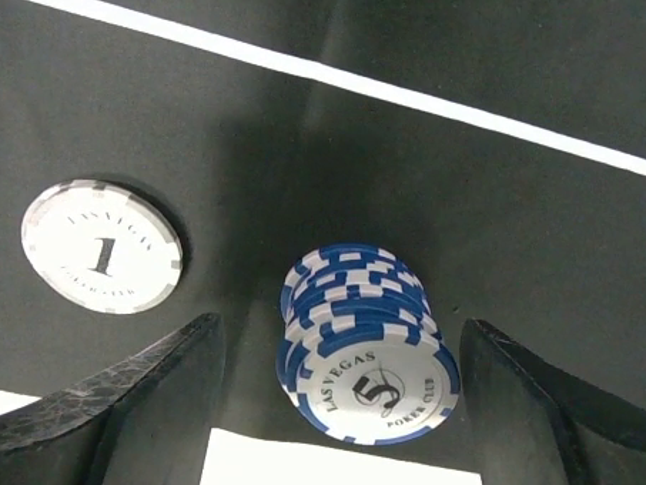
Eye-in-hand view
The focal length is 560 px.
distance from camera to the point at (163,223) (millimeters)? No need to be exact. That's 147 mm.
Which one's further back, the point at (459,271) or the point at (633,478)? The point at (459,271) is more distant.
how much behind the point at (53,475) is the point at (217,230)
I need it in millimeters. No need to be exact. 88 mm, approximately.
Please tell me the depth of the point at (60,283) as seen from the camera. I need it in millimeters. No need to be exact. Its depth is about 157 mm.
